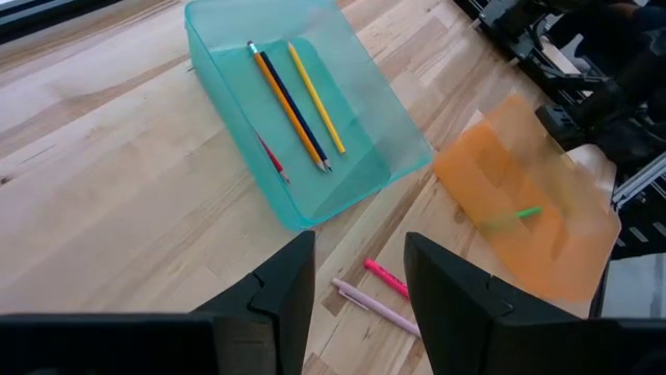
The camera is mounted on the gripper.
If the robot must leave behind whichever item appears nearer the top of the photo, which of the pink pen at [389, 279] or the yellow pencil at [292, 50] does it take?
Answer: the pink pen
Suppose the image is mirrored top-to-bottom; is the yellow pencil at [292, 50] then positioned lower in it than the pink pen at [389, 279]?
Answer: yes
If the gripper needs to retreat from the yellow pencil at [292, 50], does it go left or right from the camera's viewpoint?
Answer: right
